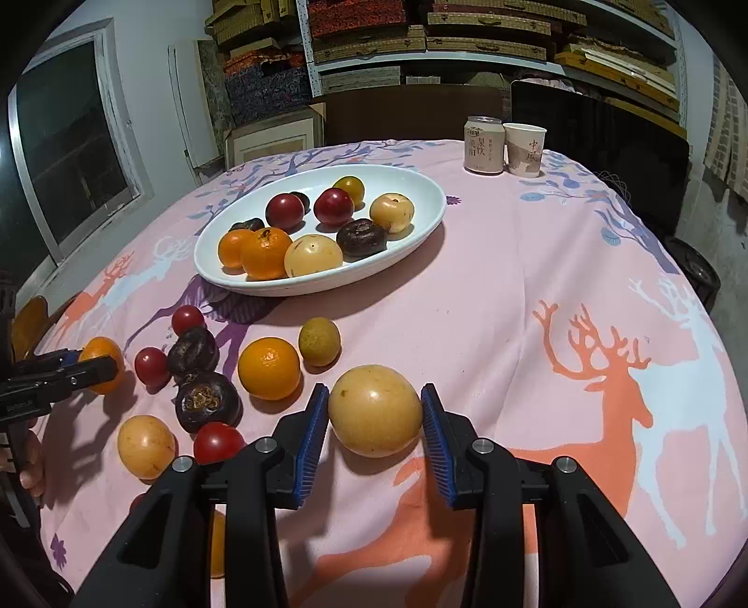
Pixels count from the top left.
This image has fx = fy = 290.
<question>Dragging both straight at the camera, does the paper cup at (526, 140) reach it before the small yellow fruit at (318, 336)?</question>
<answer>No</answer>
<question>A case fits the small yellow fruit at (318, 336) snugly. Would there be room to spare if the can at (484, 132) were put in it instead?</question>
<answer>No</answer>
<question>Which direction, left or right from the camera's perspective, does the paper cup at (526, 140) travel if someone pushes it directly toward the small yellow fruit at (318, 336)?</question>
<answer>Left</answer>
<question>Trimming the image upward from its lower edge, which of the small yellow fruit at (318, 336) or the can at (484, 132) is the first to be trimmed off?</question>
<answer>The small yellow fruit</answer>
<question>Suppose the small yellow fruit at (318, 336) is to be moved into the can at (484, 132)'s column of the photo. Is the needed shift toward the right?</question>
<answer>Yes</answer>
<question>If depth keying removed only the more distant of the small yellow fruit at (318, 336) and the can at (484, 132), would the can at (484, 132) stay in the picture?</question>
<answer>No</answer>
